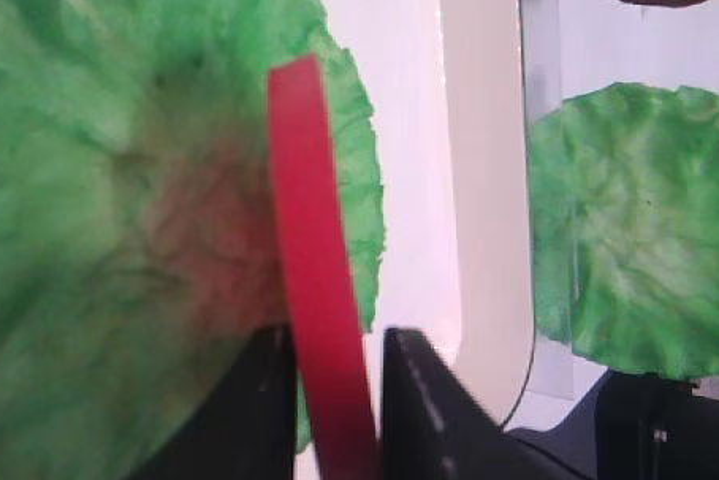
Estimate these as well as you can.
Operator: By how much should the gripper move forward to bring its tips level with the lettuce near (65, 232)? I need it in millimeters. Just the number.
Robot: 20
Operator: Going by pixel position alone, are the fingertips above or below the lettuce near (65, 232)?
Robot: Below.
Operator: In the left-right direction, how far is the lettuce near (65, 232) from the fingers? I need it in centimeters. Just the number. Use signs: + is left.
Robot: +4.7
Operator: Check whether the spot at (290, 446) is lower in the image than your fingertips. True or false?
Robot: True.
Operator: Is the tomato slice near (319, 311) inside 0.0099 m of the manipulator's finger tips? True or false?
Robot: False.
